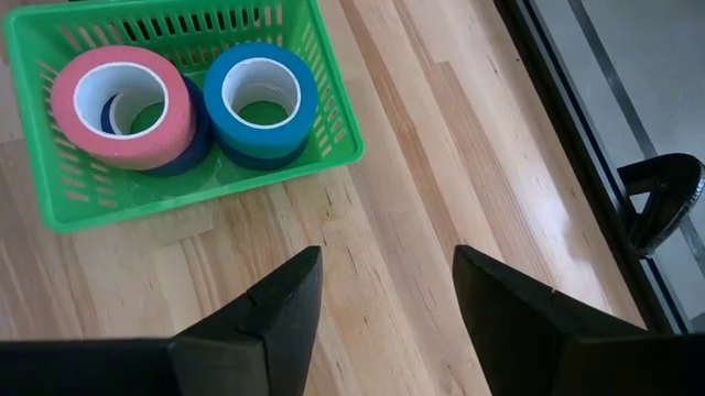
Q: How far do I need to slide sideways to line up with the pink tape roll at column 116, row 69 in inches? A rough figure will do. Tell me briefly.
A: It's 5 in left.
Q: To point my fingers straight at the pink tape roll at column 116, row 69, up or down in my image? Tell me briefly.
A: Direction: up.
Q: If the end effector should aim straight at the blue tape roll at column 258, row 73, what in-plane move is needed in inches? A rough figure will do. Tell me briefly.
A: 3 in left and 2 in up, roughly.
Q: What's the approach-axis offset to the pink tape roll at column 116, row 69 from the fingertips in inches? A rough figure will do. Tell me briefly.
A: The pink tape roll at column 116, row 69: 4 in.
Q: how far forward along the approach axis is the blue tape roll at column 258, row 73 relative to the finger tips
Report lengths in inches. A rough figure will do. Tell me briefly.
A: Close to 5 in.
